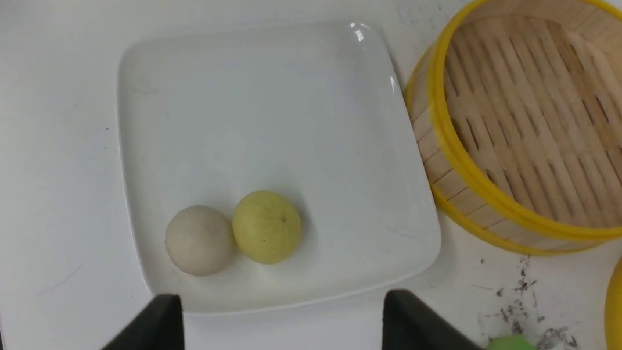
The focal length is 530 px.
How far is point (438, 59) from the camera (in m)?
0.420
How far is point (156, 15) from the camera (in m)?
0.479
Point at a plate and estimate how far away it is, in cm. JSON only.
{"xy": [262, 107], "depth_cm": 45.5}
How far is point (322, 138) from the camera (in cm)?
45.1
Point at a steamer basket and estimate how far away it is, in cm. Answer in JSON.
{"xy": [514, 91], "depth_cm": 46.3}
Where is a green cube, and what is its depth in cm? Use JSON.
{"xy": [509, 349], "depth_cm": 38.1}
